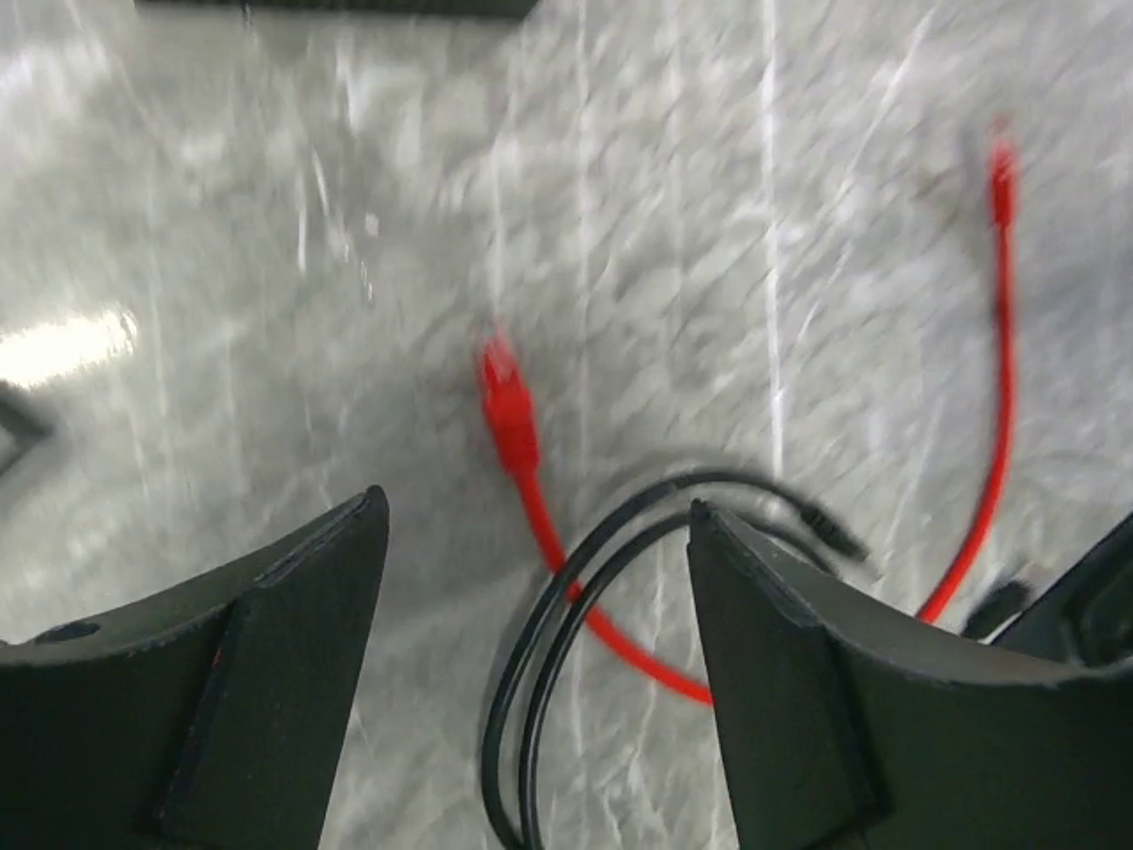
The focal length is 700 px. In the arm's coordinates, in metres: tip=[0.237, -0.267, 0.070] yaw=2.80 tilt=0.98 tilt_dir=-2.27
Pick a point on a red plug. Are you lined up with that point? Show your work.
Red plug: pixel (505, 397)
Going straight down, the gripper lands at: (455, 493)
Error right in the image ≈ 0.011 m
Error up in the image ≈ 0.027 m
Image right, in the arm's axes = (cos(yaw), sin(yaw)) = (cos(2.80), sin(2.80)) = (-0.942, 0.335)
Image up, in the arm's axes = (-sin(yaw), cos(yaw)) = (-0.335, -0.942)
Move = error right × image right + error up × image up = 0.011 × (-0.942, 0.335) + 0.027 × (-0.335, -0.942) = (-0.019, -0.022) m
Target = tip + move = (0.237, -0.267) + (-0.019, -0.022) = (0.218, -0.289) m
Distance to move = √((-0.019)² + (-0.022)²) = 0.029 m
Lined up (within 0.02 m)? 0.029 ≥ 0.02, so no
